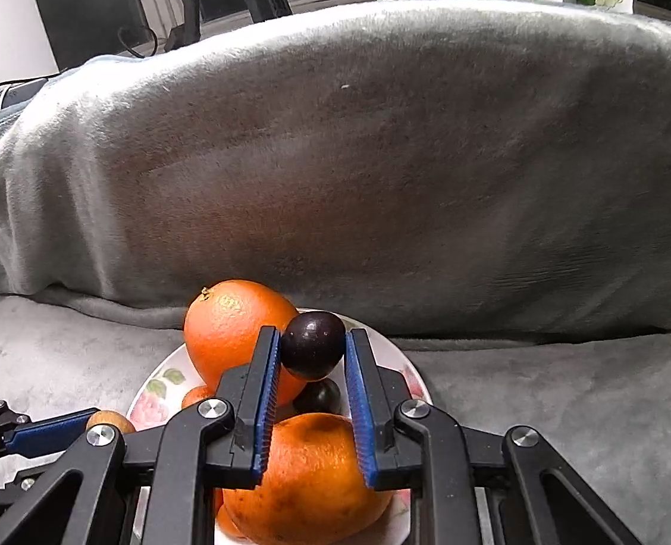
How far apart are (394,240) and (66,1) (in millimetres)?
869

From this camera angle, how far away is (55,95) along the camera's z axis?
7.13 inches

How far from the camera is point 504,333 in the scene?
0.216 meters

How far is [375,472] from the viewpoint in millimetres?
69

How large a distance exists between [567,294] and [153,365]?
28.8 centimetres

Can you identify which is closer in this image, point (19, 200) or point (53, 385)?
point (19, 200)

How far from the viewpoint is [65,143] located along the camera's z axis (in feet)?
0.601

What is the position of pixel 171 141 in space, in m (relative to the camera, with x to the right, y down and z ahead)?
(-0.084, -0.067, 0.167)

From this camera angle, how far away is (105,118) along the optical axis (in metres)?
0.161

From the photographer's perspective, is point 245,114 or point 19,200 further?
point 19,200

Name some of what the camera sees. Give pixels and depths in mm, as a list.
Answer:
- dark plum [313, 345]: 115 mm
- large orange [229, 335]: 163 mm
- spotted fruit [306, 489]: 110 mm

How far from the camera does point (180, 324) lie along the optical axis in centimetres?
28.2

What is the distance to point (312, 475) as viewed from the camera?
113 mm

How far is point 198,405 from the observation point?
78 mm

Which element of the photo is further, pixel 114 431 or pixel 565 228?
pixel 565 228

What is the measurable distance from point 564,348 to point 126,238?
29.8 cm

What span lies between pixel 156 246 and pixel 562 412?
27.1cm

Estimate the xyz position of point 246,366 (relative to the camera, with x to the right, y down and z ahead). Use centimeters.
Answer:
(-2.5, 2.7, 10.0)
